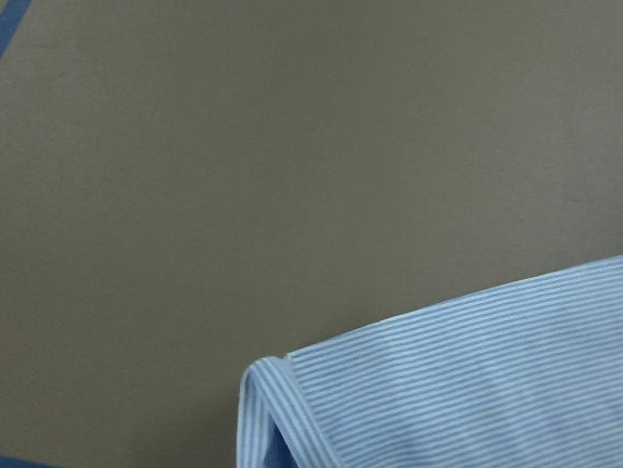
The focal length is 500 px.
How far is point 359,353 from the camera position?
200 mm

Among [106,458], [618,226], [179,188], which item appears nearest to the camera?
[106,458]

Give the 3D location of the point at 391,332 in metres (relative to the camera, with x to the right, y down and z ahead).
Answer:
(0.033, 0.040, 0.205)

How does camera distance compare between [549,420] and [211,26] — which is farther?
[211,26]

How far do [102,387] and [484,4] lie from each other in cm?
26.5

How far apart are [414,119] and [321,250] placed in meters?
0.08

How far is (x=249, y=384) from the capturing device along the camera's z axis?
177 millimetres

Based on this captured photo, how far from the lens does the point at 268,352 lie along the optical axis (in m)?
0.20

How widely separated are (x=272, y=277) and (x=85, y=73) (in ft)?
0.42

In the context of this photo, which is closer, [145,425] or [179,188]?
[145,425]

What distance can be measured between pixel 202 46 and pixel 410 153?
112 millimetres

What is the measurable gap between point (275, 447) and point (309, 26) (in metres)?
0.20

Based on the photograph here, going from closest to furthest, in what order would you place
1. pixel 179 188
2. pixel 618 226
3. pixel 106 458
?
1. pixel 106 458
2. pixel 179 188
3. pixel 618 226

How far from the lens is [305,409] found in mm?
172

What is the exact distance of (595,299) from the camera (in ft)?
0.73

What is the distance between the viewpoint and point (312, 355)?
0.649 ft

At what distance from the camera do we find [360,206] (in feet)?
0.74

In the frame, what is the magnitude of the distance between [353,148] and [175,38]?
0.328ft

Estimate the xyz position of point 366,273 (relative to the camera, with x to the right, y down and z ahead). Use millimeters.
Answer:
(23, 17, 216)

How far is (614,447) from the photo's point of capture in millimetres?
199

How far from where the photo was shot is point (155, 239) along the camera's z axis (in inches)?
8.23

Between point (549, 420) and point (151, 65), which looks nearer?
point (549, 420)

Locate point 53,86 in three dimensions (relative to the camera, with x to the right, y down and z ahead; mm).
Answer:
(-114, -66, 226)
